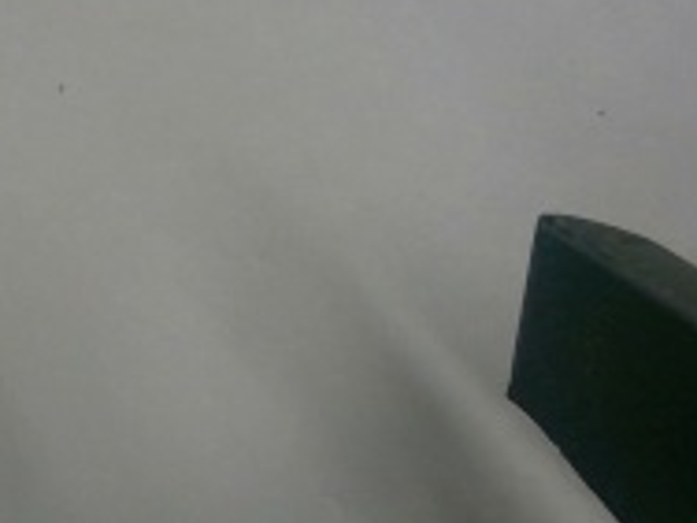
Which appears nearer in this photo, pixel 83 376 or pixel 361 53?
pixel 83 376

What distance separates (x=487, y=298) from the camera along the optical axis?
15.0 centimetres

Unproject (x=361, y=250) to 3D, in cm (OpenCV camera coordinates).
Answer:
(0.2, -0.2, 15.6)

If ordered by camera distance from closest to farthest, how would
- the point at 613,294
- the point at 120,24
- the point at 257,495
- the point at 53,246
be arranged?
the point at 613,294 < the point at 257,495 < the point at 53,246 < the point at 120,24

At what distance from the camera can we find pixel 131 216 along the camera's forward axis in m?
0.162

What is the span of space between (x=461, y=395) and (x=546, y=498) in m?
0.021

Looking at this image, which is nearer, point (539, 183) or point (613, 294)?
point (613, 294)

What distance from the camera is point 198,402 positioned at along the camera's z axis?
14.6cm

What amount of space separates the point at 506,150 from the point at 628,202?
2.3 cm

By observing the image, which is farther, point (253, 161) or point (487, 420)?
point (253, 161)

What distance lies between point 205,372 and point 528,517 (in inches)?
2.35

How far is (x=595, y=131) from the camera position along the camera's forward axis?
16.1 cm

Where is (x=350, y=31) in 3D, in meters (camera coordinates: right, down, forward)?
(0.000, -0.048, 0.175)

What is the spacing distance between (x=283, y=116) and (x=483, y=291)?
0.054 metres

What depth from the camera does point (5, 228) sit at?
0.163 m

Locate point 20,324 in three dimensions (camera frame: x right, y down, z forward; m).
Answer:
(-0.066, 0.013, 0.154)

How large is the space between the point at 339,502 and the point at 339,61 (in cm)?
8.9

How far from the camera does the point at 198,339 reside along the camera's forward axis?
15.1 cm

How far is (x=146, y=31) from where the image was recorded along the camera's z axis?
0.589ft

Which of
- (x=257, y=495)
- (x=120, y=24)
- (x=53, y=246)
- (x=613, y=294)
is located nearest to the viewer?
(x=613, y=294)

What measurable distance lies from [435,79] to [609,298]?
0.279 ft

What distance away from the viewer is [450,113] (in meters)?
0.165

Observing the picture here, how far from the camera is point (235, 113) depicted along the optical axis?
0.556ft
